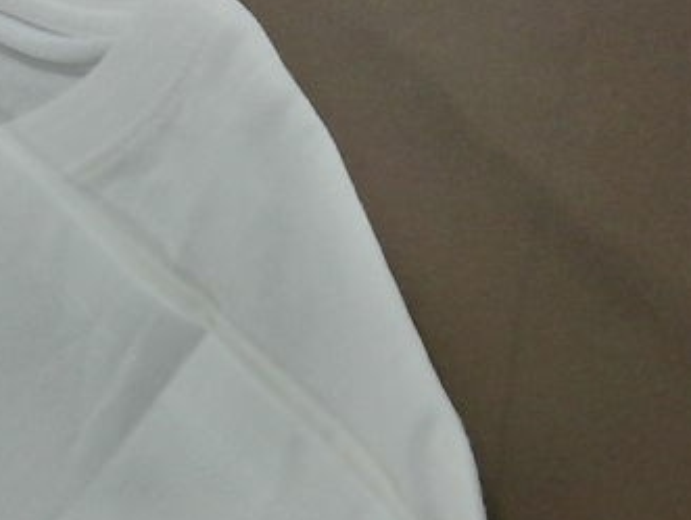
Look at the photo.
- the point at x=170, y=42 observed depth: 25.9 cm
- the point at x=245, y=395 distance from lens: 23.5 cm
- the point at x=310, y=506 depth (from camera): 22.4 cm
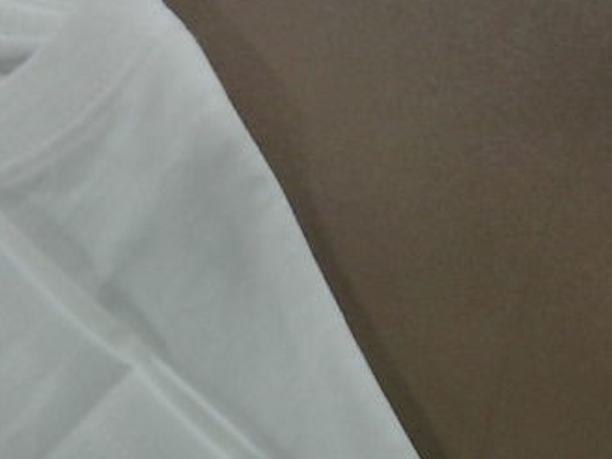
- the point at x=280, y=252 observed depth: 19.3 cm
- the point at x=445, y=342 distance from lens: 18.1 cm
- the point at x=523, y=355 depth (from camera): 17.6 cm
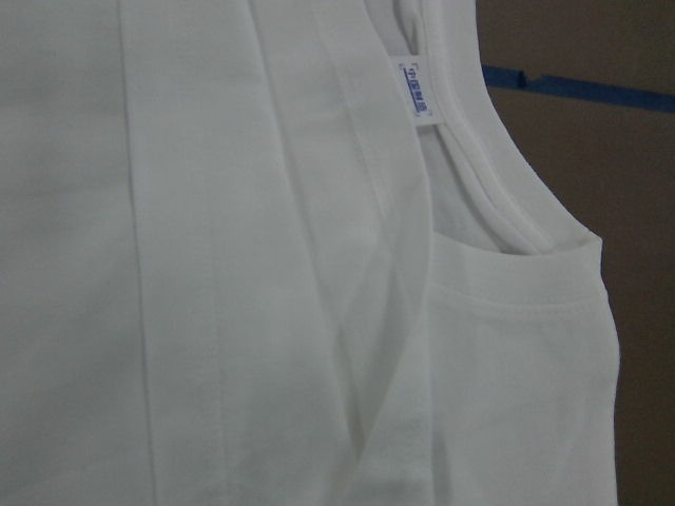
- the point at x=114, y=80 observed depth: 17.0 cm
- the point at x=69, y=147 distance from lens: 16.1 cm
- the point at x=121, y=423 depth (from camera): 14.8 cm
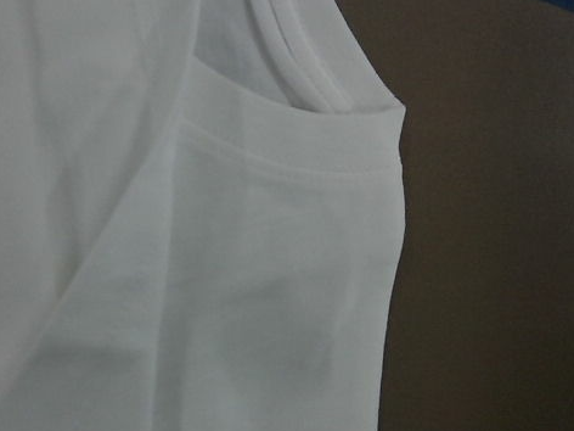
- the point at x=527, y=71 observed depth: 25.2 cm
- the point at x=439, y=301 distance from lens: 22.3 cm
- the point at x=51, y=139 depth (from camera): 16.2 cm
